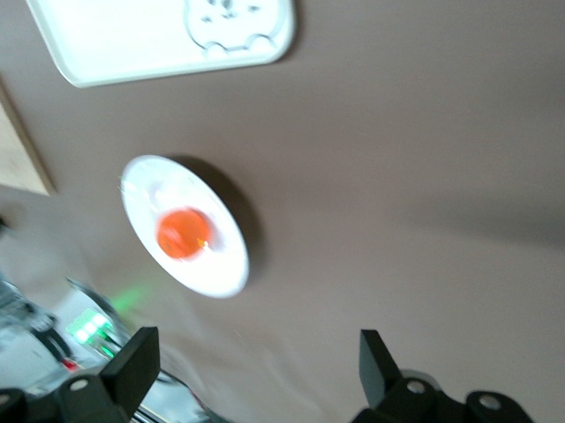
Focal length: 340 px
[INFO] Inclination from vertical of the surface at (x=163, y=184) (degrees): 74°
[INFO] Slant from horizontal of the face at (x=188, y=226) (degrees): 75°
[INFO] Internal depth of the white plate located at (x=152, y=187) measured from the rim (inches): 0.8 inches
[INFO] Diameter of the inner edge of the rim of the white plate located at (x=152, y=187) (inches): 8.4 inches
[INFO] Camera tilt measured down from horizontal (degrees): 46°
